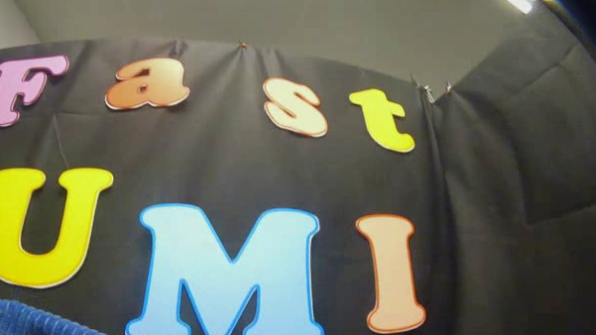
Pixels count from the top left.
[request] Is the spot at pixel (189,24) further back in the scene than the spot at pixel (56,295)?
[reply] Yep
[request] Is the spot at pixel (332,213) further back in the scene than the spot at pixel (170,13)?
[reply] Nope
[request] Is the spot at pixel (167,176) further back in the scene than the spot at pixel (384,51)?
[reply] Nope
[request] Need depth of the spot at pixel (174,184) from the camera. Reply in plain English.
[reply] By my estimate, the spot at pixel (174,184) is 22.9 inches from the camera.
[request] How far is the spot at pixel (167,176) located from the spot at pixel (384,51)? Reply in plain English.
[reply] Straight-line distance, the spot at pixel (167,176) to the spot at pixel (384,51): 87.0 inches.
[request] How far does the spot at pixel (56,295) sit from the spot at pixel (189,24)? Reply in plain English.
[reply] In the real scene, the spot at pixel (189,24) and the spot at pixel (56,295) are separated by 81.6 inches, point to point.
